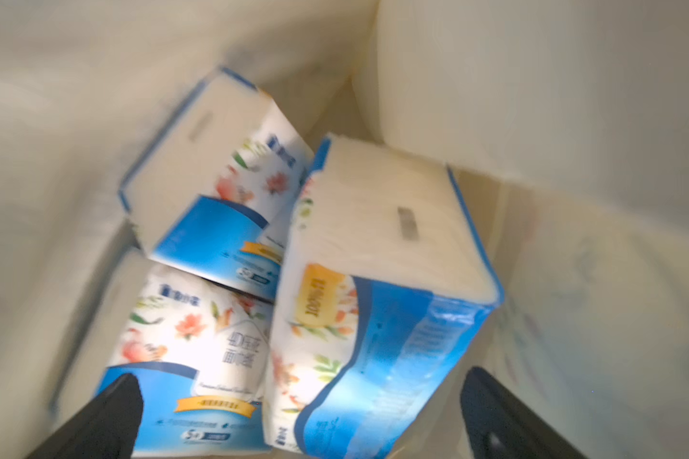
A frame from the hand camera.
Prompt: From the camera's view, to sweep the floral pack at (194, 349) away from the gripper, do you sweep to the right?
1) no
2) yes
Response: 1)

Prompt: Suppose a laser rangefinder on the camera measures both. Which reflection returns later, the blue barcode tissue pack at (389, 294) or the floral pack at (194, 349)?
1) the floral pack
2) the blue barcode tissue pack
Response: 1)

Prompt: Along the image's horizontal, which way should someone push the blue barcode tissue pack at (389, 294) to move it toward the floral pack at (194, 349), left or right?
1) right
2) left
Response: 2)

